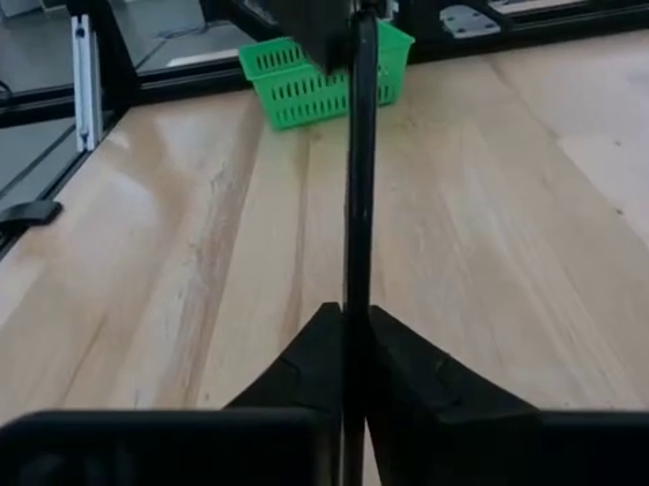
Question: I need to know: is the surface at (341, 327) over 4cm from the camera? Yes or no?
Answer: yes

Question: I need to know: is the surface at (629, 238) over 10cm from the camera? Yes or no?
Answer: yes

Question: I need to know: is the surface at (265, 155) over 30cm from the camera? Yes or no?
Answer: yes

Question: I need to know: is the surface at (540, 299) over 10cm from the camera? Yes or no?
Answer: yes

Question: I need to know: is the surface at (433, 159) over 49cm from the camera? Yes or no?
Answer: no

Question: I need to know: is the surface at (607, 234) over 50cm from the camera? Yes or no?
Answer: no

